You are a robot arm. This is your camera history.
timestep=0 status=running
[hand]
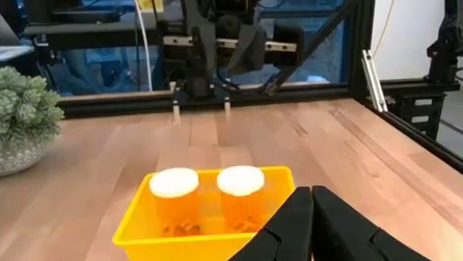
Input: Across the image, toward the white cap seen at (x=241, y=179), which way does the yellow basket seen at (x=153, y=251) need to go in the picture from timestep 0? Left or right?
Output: right
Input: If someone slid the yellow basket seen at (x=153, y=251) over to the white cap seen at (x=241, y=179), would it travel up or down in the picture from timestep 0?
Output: up
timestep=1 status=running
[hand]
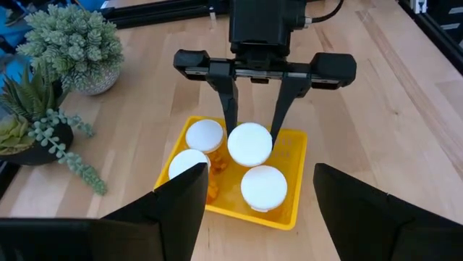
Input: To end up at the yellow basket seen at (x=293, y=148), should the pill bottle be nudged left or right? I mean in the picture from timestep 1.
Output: right
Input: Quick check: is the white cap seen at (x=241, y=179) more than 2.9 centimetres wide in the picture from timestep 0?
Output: yes
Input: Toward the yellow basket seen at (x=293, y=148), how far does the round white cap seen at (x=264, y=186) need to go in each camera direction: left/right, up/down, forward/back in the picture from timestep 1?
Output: right: 4.3 centimetres, up: 3.2 centimetres, forward: 6.1 centimetres
